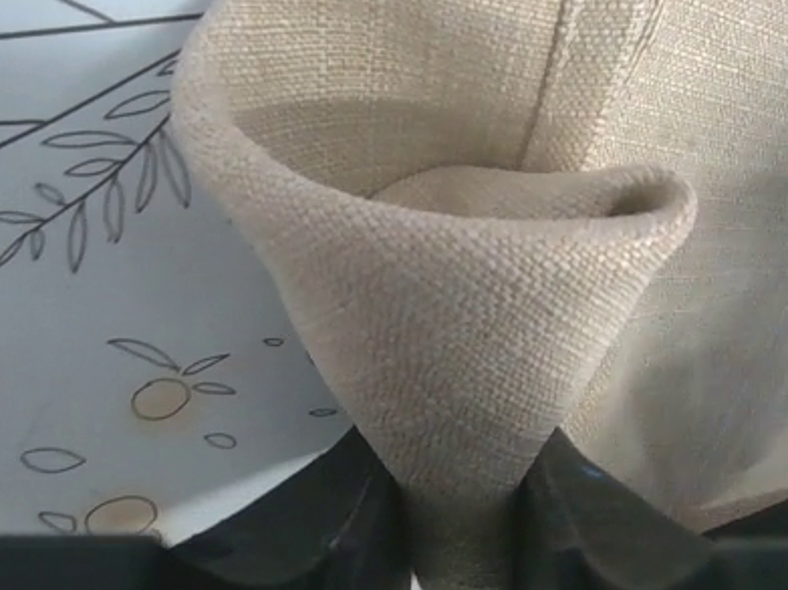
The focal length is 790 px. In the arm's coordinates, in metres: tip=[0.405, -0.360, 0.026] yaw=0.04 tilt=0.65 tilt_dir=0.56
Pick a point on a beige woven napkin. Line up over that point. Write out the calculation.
Beige woven napkin: at (466, 109)
Spot straight below the gripper: (440, 386)
Gap right in the picture ≈ 0.002 m
Gap up in the picture ≈ 0.057 m
Picture right, in the arm's axes = (cos(yaw), sin(yaw)) = (cos(0.04), sin(0.04)) = (0.999, 0.040)
Picture up, in the arm's axes = (-sin(yaw), cos(yaw)) = (-0.040, 0.999)
Move = gap right · picture right + gap up · picture up = 0.002 · (0.999, 0.040) + 0.057 · (-0.040, 0.999) = (0.000, 0.057) m
Target = tip + move = (0.405, -0.360) + (0.000, 0.057) = (0.405, -0.303) m
Distance to move = √(0.000² + 0.057²) = 0.057 m
Lined up to begin with (within 0.02 m)? 0.057 ≥ 0.02, so no
